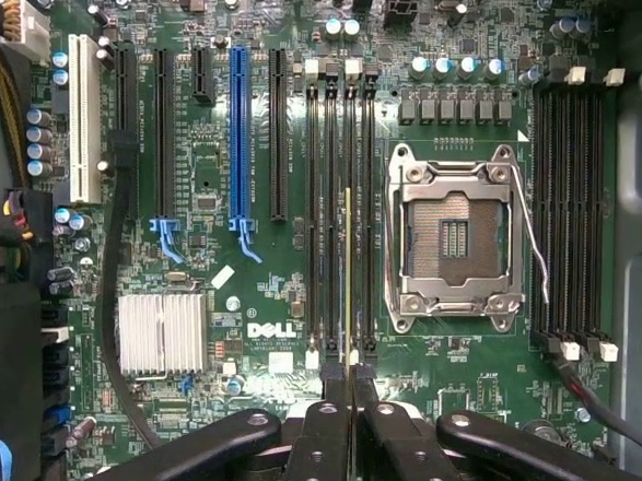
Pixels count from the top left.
Give the depth of the surface at [389, 23] relative to the camera. (in centimeters)
Answer: 23.3
Give the depth of the empty CPU socket at [452, 235] relative to the camera. (in centimeters)
Answer: 23.5
Give the depth of the surface at [630, 30] relative to the camera. (in centimeters)
Answer: 22.9
Give the depth of the surface at [189, 85] relative to the camera. (in centimeters)
Answer: 23.4
